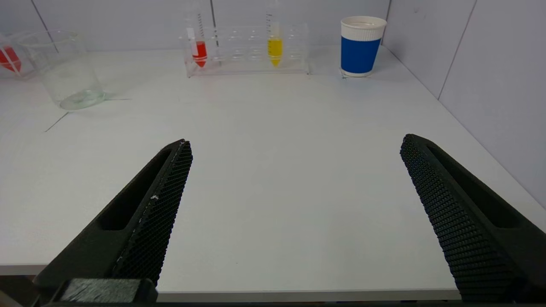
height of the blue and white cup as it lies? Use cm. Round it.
9
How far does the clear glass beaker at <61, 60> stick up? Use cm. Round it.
11
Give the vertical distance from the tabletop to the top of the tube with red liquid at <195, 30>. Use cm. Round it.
11
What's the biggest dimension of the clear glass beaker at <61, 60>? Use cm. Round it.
13
